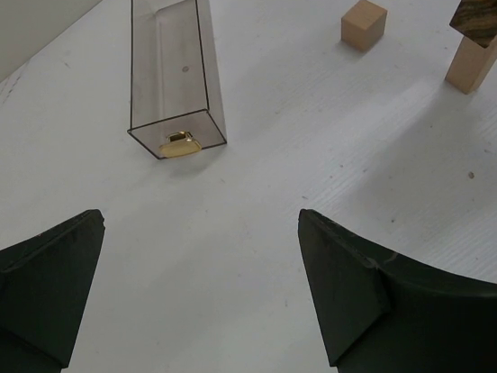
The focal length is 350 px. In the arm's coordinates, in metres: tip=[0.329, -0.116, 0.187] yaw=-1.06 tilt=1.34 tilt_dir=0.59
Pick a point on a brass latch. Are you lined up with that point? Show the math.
Brass latch: at (179, 142)
Where the gripper would land, going straight down: (272, 280)
Error right in the image ≈ -0.068 m
Error up in the image ≈ 0.122 m
Image right, in the arm's axes = (cos(yaw), sin(yaw)) = (cos(-1.06), sin(-1.06)) = (0.489, -0.872)
Image up, in the arm's axes = (-sin(yaw), cos(yaw)) = (0.872, 0.489)
Move = error right × image right + error up × image up = -0.068 × (0.489, -0.872) + 0.122 × (0.872, 0.489) = (0.073, 0.119) m
Target = tip + move = (0.329, -0.116) + (0.073, 0.119) = (0.402, 0.003) m
Length of the move = √(0.073² + 0.119²) = 0.140 m
Lined up (within 0.02 m)? 0.140 ≥ 0.02, so no
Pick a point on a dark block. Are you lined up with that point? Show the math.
Dark block: at (479, 5)
Where the gripper would land, going straight down: (272, 280)
Error right in the image ≈ 0.162 m
Error up in the image ≈ 0.141 m
Image right, in the arm's axes = (cos(yaw), sin(yaw)) = (cos(-1.06), sin(-1.06)) = (0.489, -0.872)
Image up, in the arm's axes = (-sin(yaw), cos(yaw)) = (0.872, 0.489)
Move = error right × image right + error up × image up = 0.162 × (0.489, -0.872) + 0.141 × (0.872, 0.489) = (0.202, -0.072) m
Target = tip + move = (0.329, -0.116) + (0.202, -0.072) = (0.531, -0.188) m
Length of the move = √(0.202² + (-0.072)²) = 0.214 m
Lined up (within 0.02 m)? 0.214 ≥ 0.02, so no
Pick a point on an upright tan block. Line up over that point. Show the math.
Upright tan block: at (469, 64)
Where the gripper would land, going straight down: (272, 280)
Error right in the image ≈ 0.179 m
Error up in the image ≈ 0.153 m
Image right, in the arm's axes = (cos(yaw), sin(yaw)) = (cos(-1.06), sin(-1.06)) = (0.489, -0.872)
Image up, in the arm's axes = (-sin(yaw), cos(yaw)) = (0.872, 0.489)
Move = error right × image right + error up × image up = 0.179 × (0.489, -0.872) + 0.153 × (0.872, 0.489) = (0.221, -0.081) m
Target = tip + move = (0.329, -0.116) + (0.221, -0.081) = (0.550, -0.197) m
Length of the move = √(0.221² + (-0.081)²) = 0.235 m
Already lined up (within 0.02 m)? 0.235 ≥ 0.02, so no
